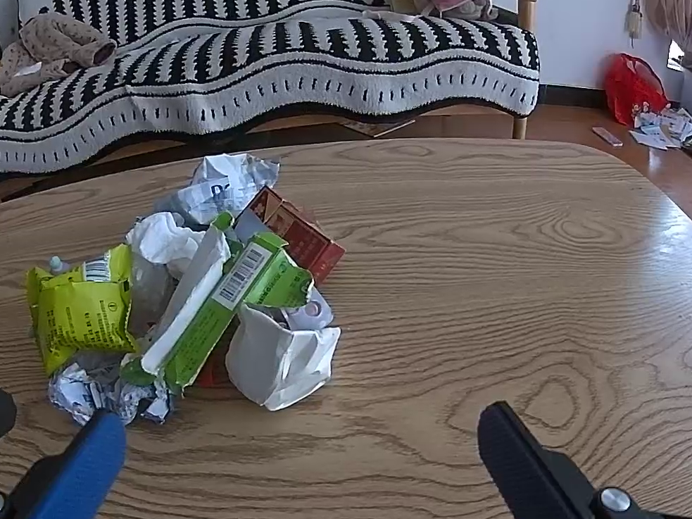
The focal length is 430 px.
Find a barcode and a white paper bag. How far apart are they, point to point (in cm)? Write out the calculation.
Barcode: at (245, 272), depth ≈ 24.4 cm
White paper bag: at (286, 358), depth ≈ 22.2 cm
Gap in the image plane ≈ 5.2 cm
Depth gap = 24.4 − 22.2 = 2.2 cm
Distance = √(gap in the image plane² + depth gap²) = √(5.2² + 2.2²) = 5.6 cm
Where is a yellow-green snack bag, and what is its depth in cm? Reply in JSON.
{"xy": [82, 309], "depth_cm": 23.8}
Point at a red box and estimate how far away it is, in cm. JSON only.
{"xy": [300, 239], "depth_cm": 31.3}
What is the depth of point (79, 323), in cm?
23.7
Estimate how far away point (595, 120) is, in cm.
156.9
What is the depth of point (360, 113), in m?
0.95
